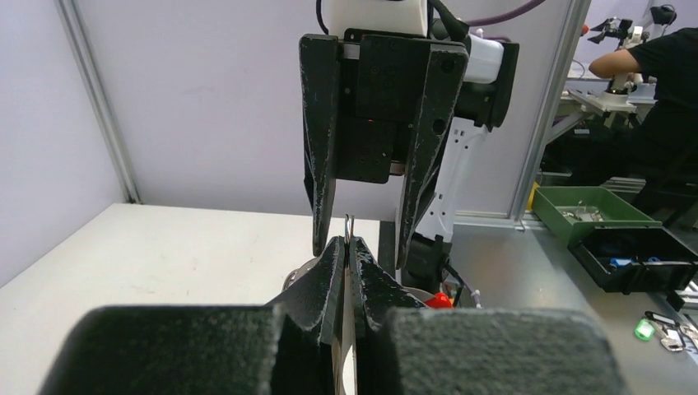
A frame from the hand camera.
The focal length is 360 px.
Depth comparison of the spot at pixel (412, 246) and the spot at pixel (38, 271): the farther is the spot at pixel (38, 271).
Depth comparison of the spot at pixel (274, 295) and the spot at pixel (677, 235): the farther is the spot at pixel (677, 235).
Depth comparison of the spot at pixel (639, 141) and the spot at pixel (211, 285): the farther is the spot at pixel (639, 141).
The camera sees the spot at pixel (605, 296) at a depth of 65.9 cm.
As the crow flies, the spot at pixel (211, 285) to the spot at pixel (38, 271) is 35.2 cm.
